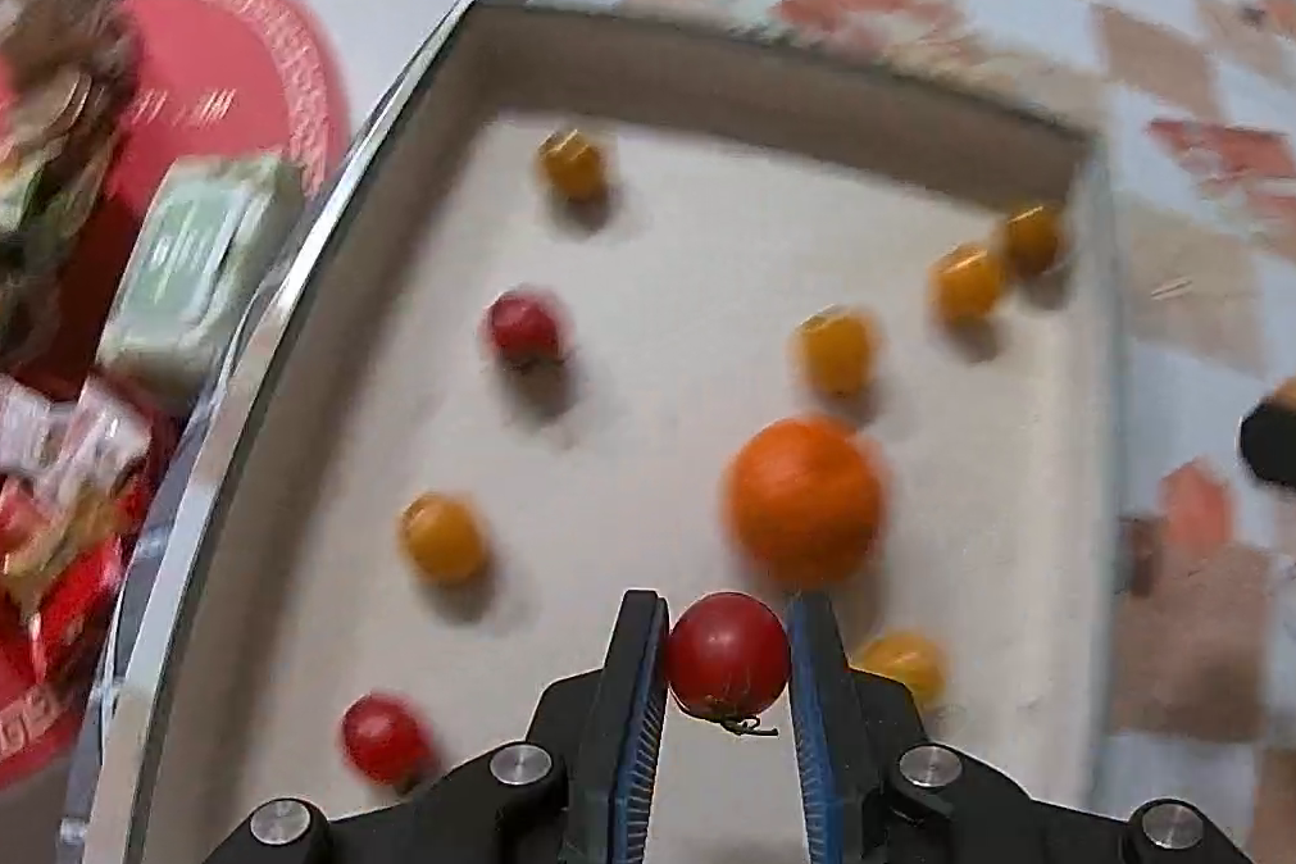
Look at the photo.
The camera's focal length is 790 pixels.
Q1. What's the actual width across the red tomato near column 723, row 654?
A1. 19 millimetres

Q2. closer one? the red tomato near column 723, row 654 / the white tray
A2. the red tomato

